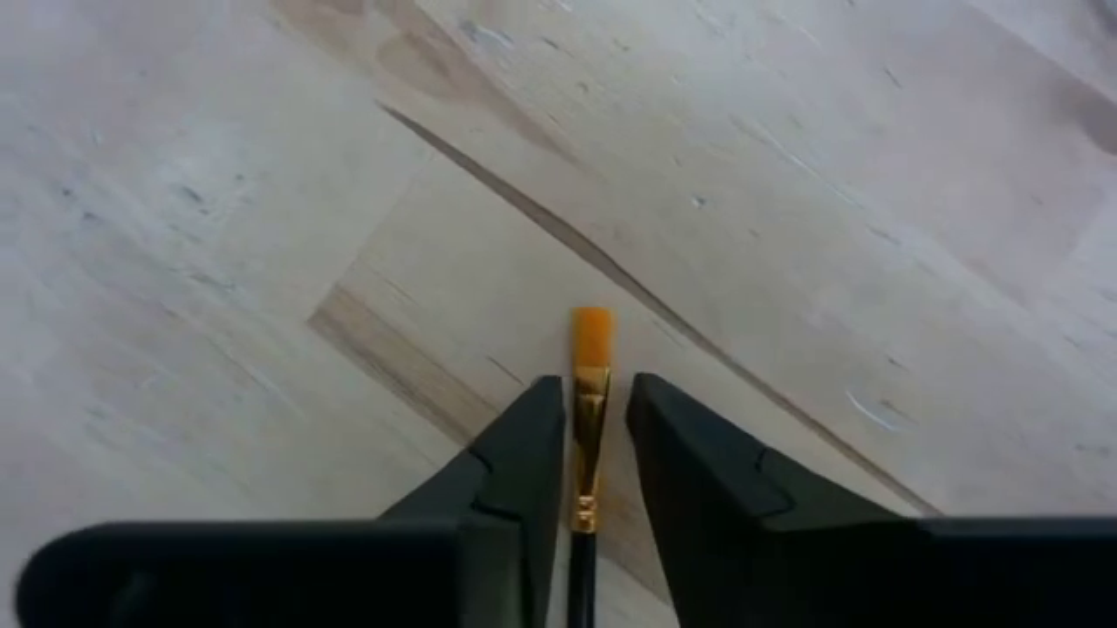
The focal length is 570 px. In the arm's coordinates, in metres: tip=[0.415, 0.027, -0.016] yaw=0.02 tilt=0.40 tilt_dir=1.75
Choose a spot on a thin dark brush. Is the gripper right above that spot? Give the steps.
Thin dark brush: pixel (590, 393)
Where the gripper would land: (612, 407)
Gap right in the picture ~ -0.004 m
Gap up in the picture ~ 0.003 m
Picture right, in the arm's axes = (cos(yaw), sin(yaw)) = (cos(0.02), sin(0.02)) = (1.000, 0.020)
Picture up, in the arm's axes = (-sin(yaw), cos(yaw)) = (-0.020, 1.000)
Move = gap right * picture right + gap up * picture up = -0.004 * (1.000, 0.020) + 0.003 * (-0.020, 1.000) = (-0.004, 0.003) m
Goal = tip + move = (0.415, 0.027) + (-0.004, 0.003) = (0.411, 0.030) m
Distance to move = sqrt((-0.004)**2 + 0.003**2) = 0.005 m
Lined up (within 0.02 m)? 0.005 < 0.02, so yes
